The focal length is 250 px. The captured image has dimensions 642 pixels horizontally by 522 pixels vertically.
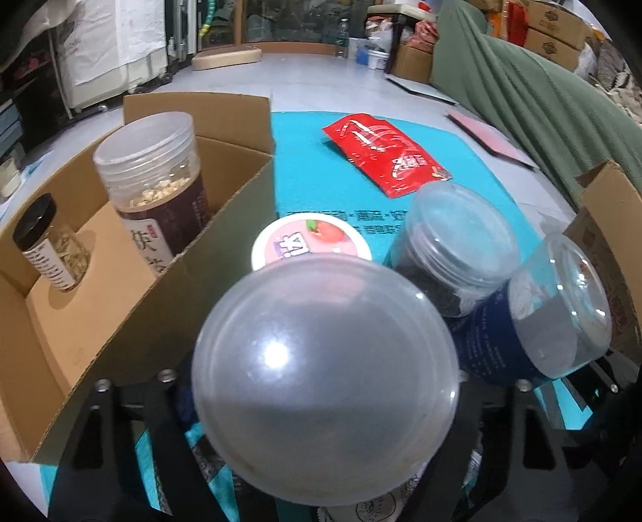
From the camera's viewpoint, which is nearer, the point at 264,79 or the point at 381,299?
the point at 381,299

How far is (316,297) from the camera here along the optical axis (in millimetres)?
68

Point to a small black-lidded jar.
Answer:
(48, 245)

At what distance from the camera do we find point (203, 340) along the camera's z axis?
2.50 inches

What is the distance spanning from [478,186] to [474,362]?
1.072 feet

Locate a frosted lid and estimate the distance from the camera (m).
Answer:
(325,361), 0.060 m

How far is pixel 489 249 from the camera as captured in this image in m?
0.083

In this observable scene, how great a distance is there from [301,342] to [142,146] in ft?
0.345

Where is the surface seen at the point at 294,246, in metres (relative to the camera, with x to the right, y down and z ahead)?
(-0.008, -0.004, 0.106)

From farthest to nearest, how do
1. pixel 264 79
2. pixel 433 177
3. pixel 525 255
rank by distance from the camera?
pixel 264 79 → pixel 433 177 → pixel 525 255

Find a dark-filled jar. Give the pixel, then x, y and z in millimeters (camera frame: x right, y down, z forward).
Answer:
(454,249), at (51, -3, 80)

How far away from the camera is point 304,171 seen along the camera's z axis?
11.10 inches

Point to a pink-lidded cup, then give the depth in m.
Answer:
(309, 241), 0.109 m

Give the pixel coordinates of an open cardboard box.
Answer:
[120, 321]

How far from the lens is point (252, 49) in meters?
0.910

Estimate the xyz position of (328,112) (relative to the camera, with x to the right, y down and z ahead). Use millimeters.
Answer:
(27, -273, 411)

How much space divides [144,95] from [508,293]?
307mm

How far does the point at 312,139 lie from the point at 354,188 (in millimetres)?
124

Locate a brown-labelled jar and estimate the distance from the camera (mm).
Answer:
(157, 189), 96 mm

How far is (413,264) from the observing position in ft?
0.307

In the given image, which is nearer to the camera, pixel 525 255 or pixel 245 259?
pixel 245 259

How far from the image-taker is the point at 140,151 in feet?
0.264

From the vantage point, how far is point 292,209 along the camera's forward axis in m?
0.239
